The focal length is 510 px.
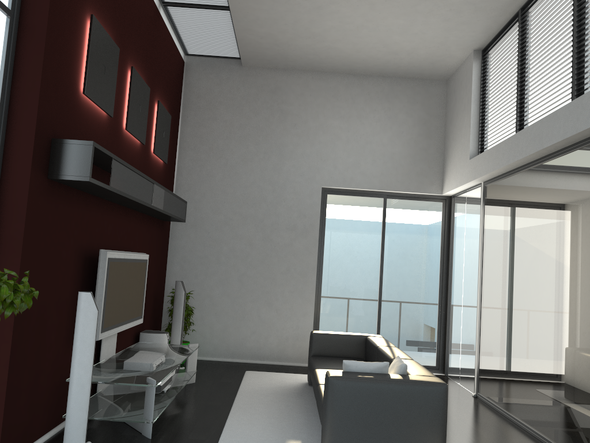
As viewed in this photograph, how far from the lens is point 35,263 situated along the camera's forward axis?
144 inches

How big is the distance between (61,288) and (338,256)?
450cm

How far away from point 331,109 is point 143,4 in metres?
3.22

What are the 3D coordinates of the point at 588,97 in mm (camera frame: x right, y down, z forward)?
(2338, -989, 4070)

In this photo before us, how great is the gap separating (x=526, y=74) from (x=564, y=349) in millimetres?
2940

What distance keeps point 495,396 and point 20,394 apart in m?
4.81

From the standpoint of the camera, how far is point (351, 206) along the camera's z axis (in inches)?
311

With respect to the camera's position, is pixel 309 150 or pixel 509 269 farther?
pixel 309 150

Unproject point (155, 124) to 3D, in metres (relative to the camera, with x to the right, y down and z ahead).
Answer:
(-1.75, -1.21, 6.41)

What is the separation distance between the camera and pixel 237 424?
4603 mm

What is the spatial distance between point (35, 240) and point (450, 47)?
5632 mm

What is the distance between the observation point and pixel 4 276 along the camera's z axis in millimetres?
1850

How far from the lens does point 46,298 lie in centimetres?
386

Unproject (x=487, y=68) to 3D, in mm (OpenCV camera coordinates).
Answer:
(2500, -1983, 6649)

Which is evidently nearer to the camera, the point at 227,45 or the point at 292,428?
the point at 292,428

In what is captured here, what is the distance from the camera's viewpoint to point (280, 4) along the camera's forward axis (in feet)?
19.7

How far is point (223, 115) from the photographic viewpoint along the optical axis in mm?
7881

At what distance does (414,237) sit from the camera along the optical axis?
25.9 ft

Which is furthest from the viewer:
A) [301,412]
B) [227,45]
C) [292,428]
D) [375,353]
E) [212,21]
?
[227,45]

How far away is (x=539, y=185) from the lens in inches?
201

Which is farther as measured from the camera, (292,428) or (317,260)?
(317,260)

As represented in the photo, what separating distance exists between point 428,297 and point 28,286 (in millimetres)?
6524

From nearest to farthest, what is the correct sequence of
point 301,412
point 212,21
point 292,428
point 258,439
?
point 258,439, point 292,428, point 301,412, point 212,21
